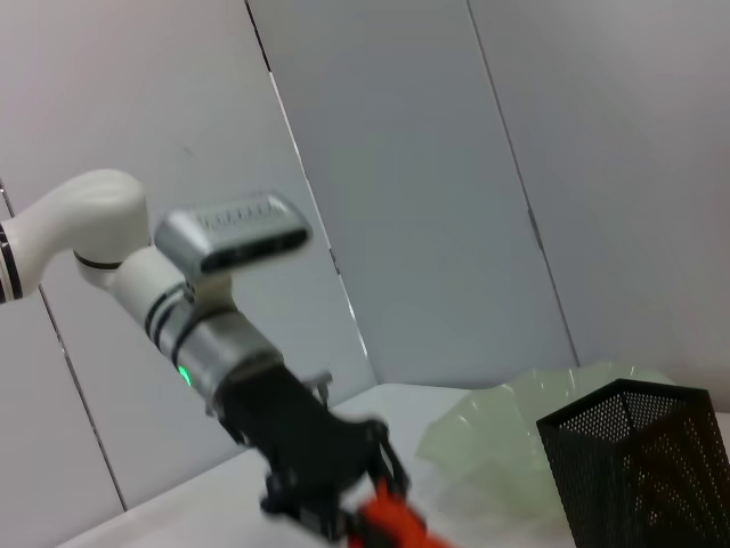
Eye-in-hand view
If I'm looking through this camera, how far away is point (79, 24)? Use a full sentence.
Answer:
The z-distance from the camera to point (79, 24) is 0.905 m.
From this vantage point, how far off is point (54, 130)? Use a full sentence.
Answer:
The camera's distance to point (54, 130) comes out to 0.882 m.
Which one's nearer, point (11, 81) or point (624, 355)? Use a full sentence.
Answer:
Out of point (11, 81) and point (624, 355), closest to the camera is point (624, 355).
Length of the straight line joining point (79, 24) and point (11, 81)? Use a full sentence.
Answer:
From point (79, 24) to point (11, 81) it is 0.117 m.
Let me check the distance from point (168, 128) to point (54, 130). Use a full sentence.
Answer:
The direct distance between point (168, 128) and point (54, 130) works out to 0.145 m.
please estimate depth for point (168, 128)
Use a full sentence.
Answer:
The distance between the lens and point (168, 128) is 0.960 m.
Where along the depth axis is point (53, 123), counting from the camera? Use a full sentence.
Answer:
Point (53, 123) has a depth from the camera of 0.881 m.
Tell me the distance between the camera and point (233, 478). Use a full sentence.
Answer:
Along the camera's viewing axis, point (233, 478) is 0.878 m out.
